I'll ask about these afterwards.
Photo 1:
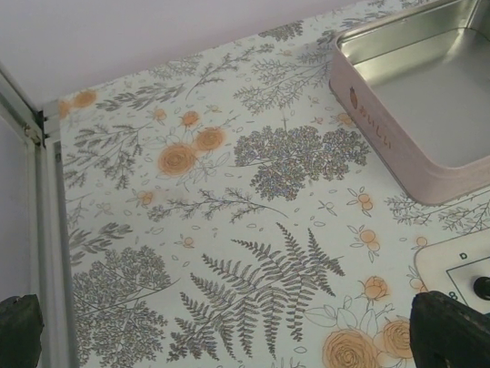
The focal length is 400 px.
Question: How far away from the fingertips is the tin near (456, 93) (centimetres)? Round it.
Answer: 41

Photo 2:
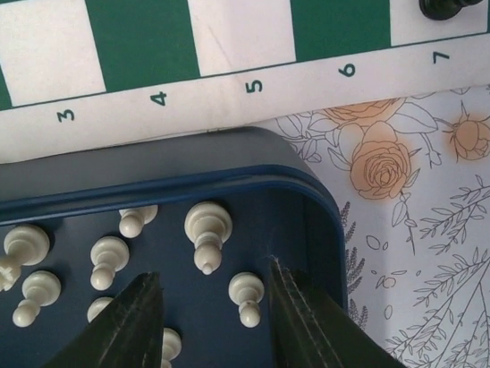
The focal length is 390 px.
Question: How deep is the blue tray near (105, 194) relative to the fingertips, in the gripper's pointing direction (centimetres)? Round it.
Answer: 2

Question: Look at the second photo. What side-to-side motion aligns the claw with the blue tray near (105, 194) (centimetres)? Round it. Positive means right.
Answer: -3

